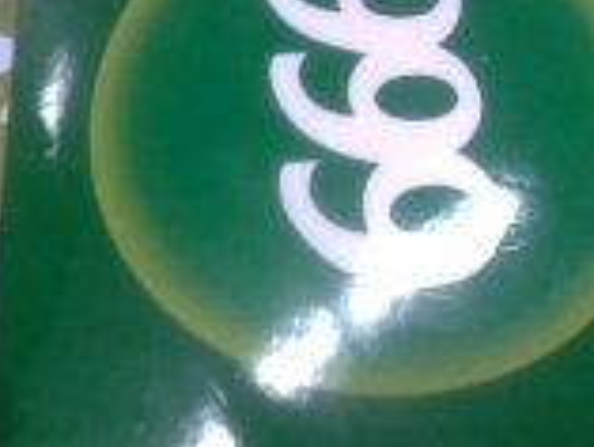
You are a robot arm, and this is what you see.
the depth at pixel column 588, row 51? Answer in centimetres.
=> 8
So how far away from us is pixel column 558, row 179 in this picture? Answer in centimetres.
=> 7
Range to the green box near column 395, row 221? Answer in centimetres.
=> 7
